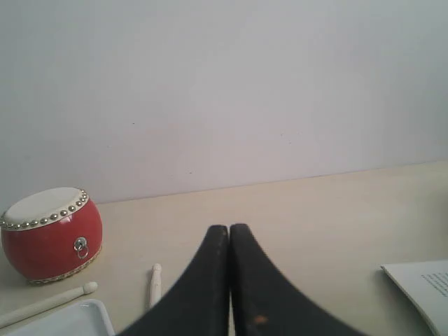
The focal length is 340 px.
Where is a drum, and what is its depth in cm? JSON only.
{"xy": [52, 230], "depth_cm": 47.5}
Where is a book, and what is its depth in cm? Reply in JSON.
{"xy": [422, 280], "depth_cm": 39.4}
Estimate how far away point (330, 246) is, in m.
0.481
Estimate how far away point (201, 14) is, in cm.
58.9
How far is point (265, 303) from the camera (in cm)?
7.1
